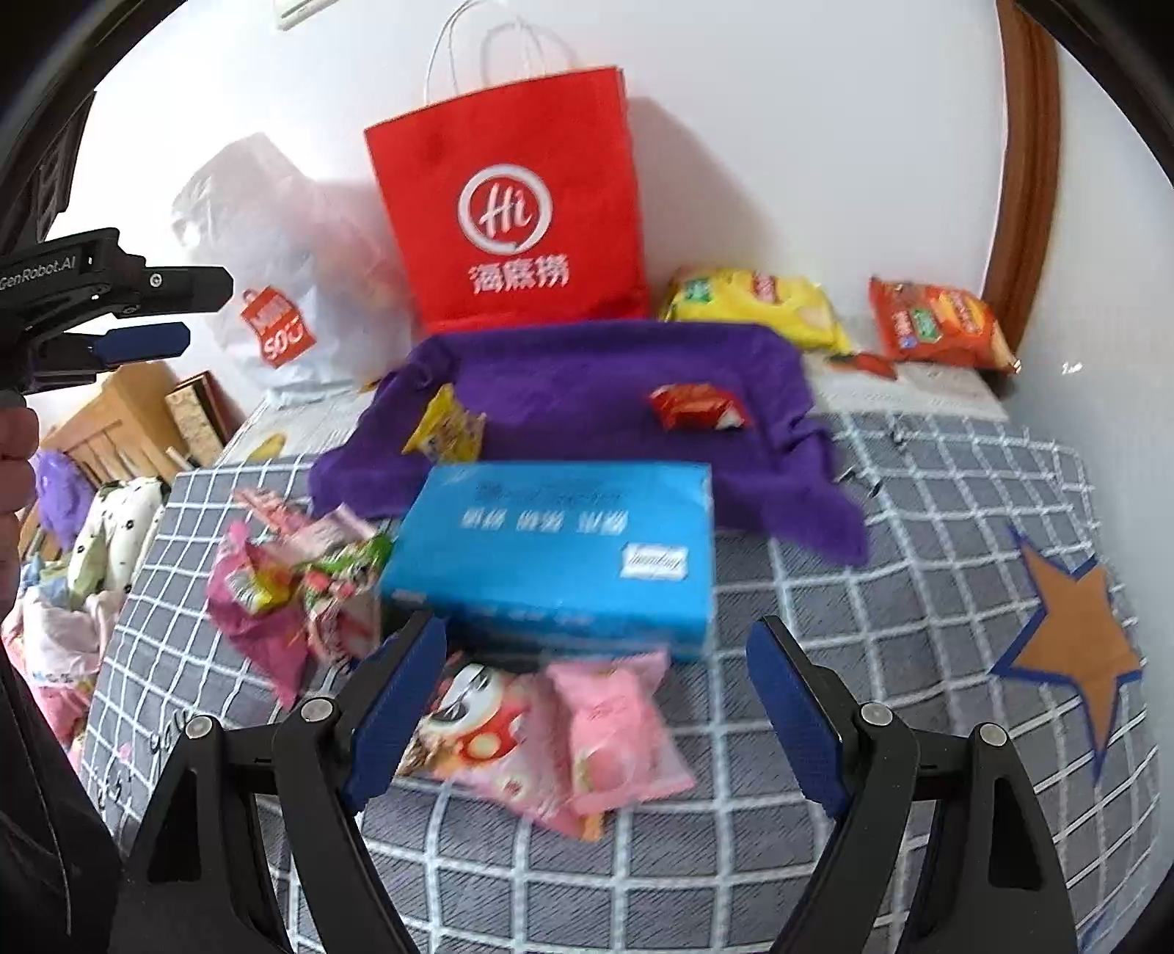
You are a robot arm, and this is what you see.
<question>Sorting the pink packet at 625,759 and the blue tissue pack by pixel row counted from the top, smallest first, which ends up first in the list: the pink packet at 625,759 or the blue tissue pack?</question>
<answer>the blue tissue pack</answer>
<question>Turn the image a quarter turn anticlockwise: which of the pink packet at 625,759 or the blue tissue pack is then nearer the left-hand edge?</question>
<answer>the blue tissue pack</answer>
